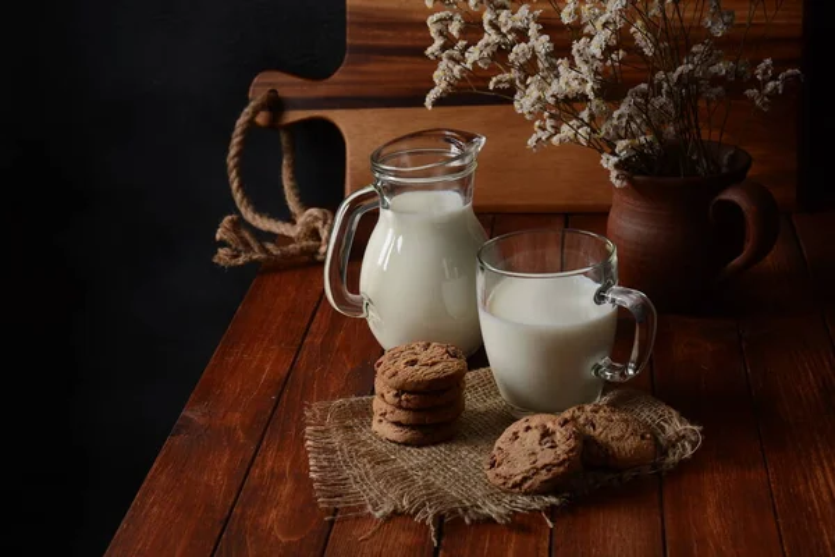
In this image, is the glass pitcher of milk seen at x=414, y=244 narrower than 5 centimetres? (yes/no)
No
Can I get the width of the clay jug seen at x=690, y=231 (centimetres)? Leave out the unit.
12.3
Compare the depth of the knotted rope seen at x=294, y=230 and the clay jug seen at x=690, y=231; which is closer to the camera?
clay jug
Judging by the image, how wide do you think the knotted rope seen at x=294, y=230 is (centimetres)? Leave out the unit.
9.0
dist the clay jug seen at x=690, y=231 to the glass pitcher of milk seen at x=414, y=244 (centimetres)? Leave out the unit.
21.0
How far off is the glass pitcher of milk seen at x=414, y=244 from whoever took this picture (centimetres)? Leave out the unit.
127.6
